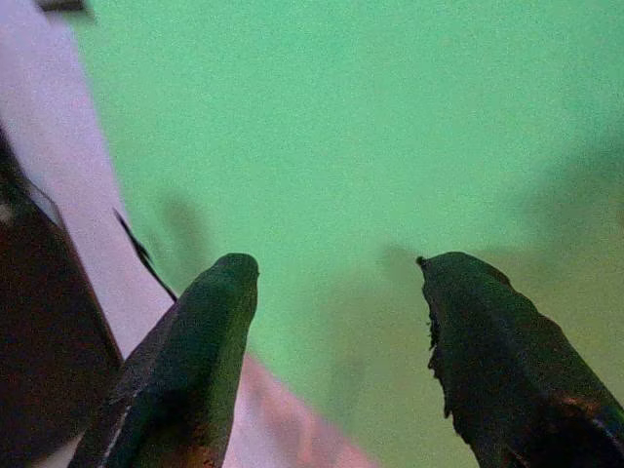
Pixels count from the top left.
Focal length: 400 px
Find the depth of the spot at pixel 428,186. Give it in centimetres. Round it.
Somewhere near 12 cm.

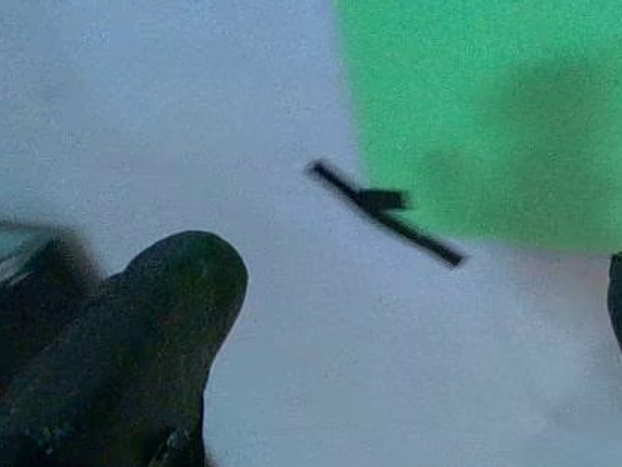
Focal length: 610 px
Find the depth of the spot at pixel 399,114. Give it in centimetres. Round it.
Somewhere near 35 cm.

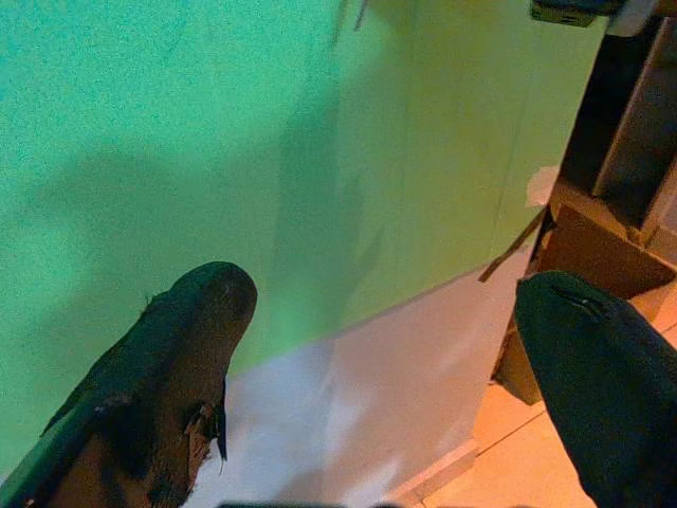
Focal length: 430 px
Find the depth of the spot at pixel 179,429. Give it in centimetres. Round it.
Somewhere near 7 cm.

